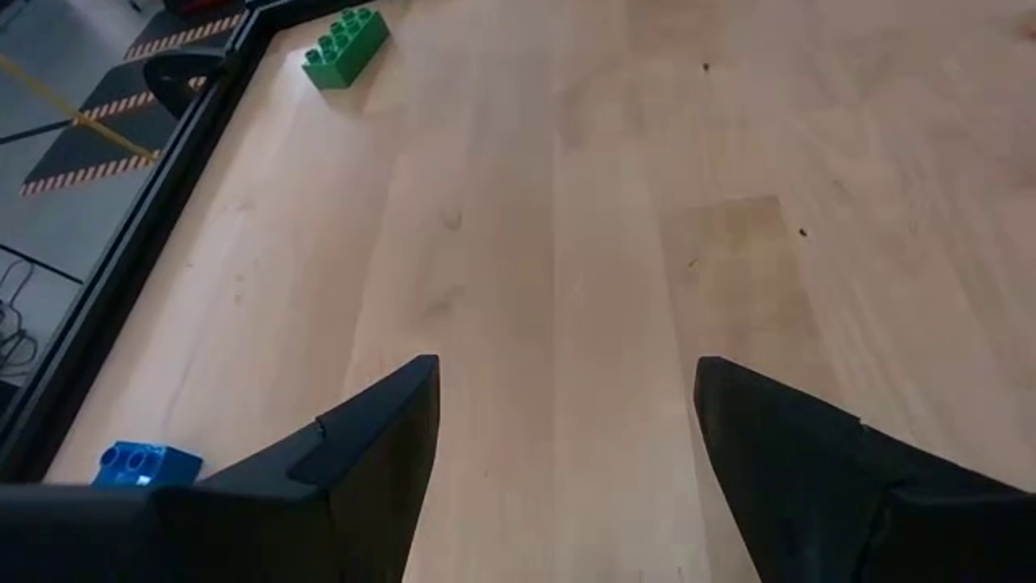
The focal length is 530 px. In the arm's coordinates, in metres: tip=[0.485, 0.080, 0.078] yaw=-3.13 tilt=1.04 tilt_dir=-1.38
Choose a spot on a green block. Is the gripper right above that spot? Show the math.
Green block: pixel (340, 57)
Where the gripper would land: (626, 499)
Gap right in the image: about -0.153 m
Gap up in the image: about 0.297 m
Image right, in the arm's axes = (cos(yaw), sin(yaw)) = (cos(-3.13), sin(-3.13)) = (-1.000, -0.012)
Image up, in the arm's axes = (-sin(yaw), cos(yaw)) = (0.012, -1.000)
Move = gap right * image right + gap up * image up = -0.153 * (-1.000, -0.012) + 0.297 * (0.012, -1.000) = (0.157, -0.295) m
New position = tip + move = (0.485, 0.080) + (0.157, -0.295) = (0.642, -0.215) m
Length of the move = sqrt(0.157^2 + (-0.295)^2) = 0.334 m
Lined up (within 0.02 m)? 0.334 >= 0.02, so no
